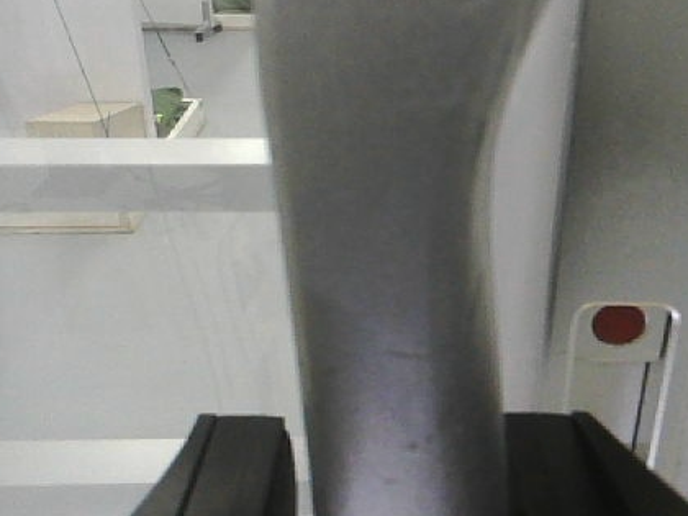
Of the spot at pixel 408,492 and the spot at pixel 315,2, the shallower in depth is the spot at pixel 315,2.
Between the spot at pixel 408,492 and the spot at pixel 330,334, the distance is 2.1 cm.
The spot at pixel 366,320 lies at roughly 8.3 cm from the camera.
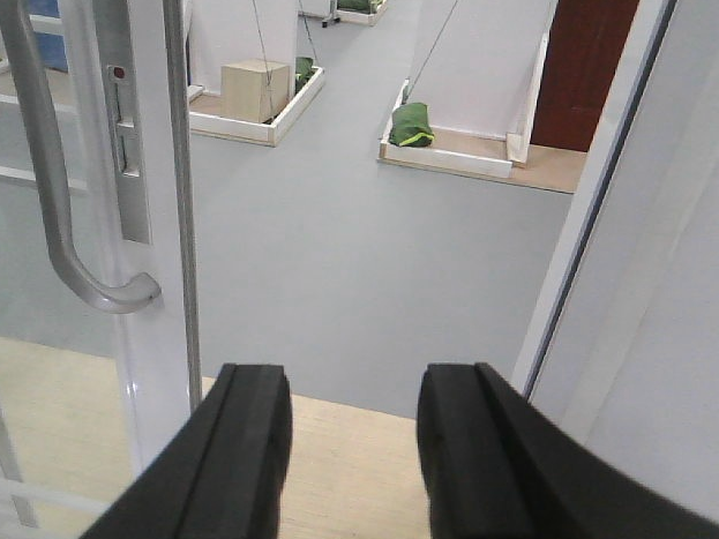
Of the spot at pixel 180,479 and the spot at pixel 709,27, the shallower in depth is the spot at pixel 180,479.
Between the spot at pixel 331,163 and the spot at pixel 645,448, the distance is 222.7 cm.
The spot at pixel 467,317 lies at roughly 176.6 cm from the camera.
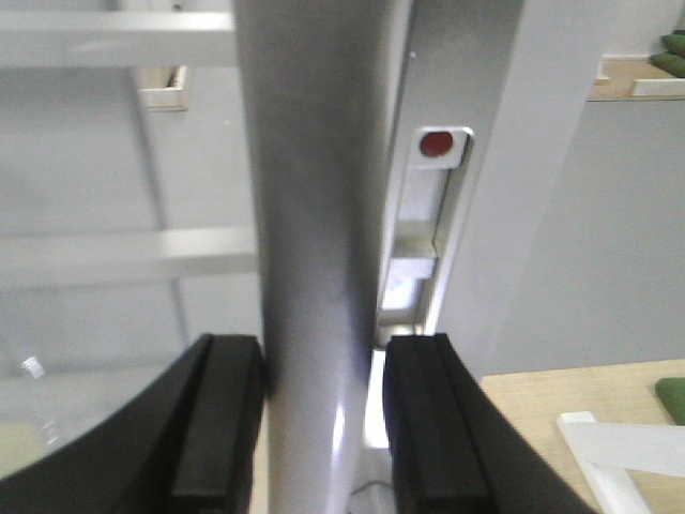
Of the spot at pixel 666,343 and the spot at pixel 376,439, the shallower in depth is the spot at pixel 376,439.
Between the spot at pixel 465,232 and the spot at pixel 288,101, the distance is 16.9 cm.
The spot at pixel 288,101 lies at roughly 7.6 cm from the camera.
